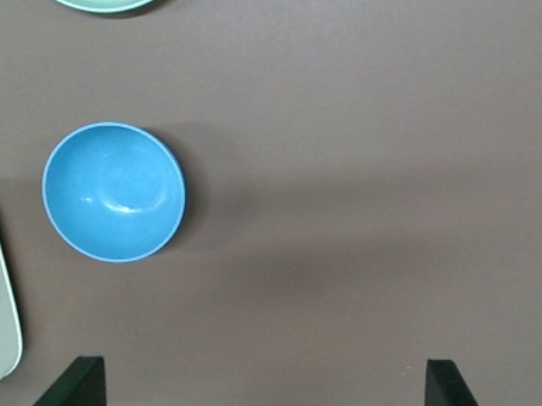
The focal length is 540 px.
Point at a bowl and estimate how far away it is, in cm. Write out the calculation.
Pixel: (112, 181)
Edge pixels: (42, 192), (184, 192)
Size in pixels = 184 - 42 = 142 px
Physical size ≈ 13.1 cm
Depth = focal length · physical size / size in pixels = 540 · 13.1 / 142 = 49.8 cm
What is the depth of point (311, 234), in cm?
56.3
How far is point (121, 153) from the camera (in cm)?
53.5
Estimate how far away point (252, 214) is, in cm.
56.1
